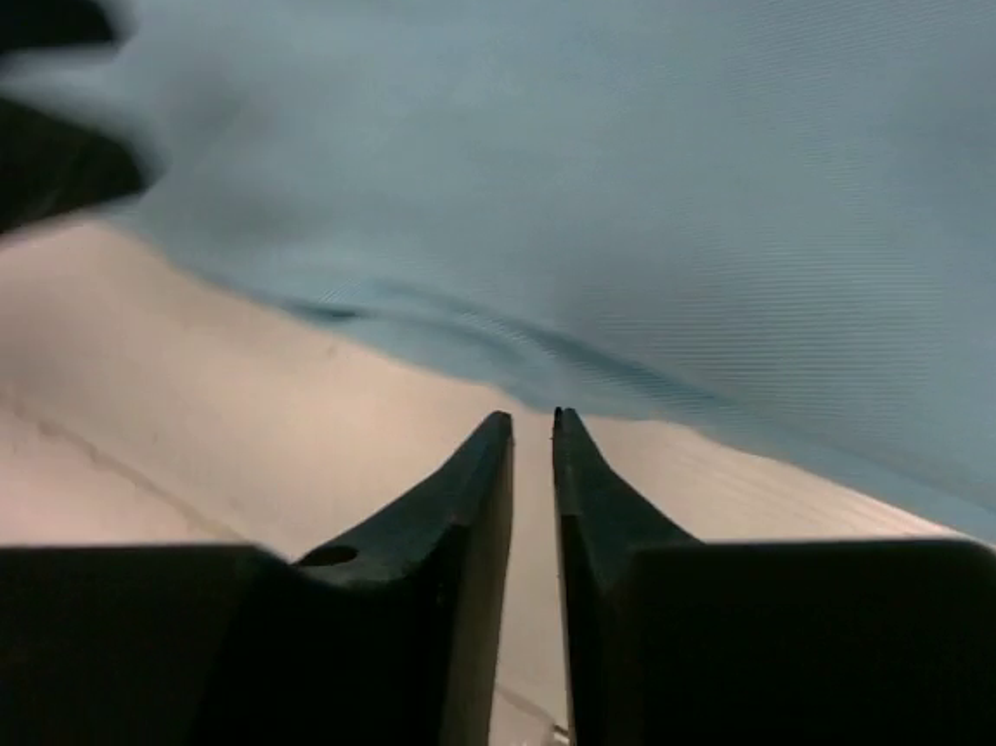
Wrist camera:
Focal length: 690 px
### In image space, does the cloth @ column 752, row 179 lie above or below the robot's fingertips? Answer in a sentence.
In the image, the cloth @ column 752, row 179 is above the robot's fingertips.

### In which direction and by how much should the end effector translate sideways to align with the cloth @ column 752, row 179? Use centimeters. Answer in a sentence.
The left/right displacement of the cloth relative to the tool tip is 6.4 cm right.

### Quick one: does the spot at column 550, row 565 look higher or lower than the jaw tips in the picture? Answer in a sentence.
The spot at column 550, row 565 is lower in the picture.

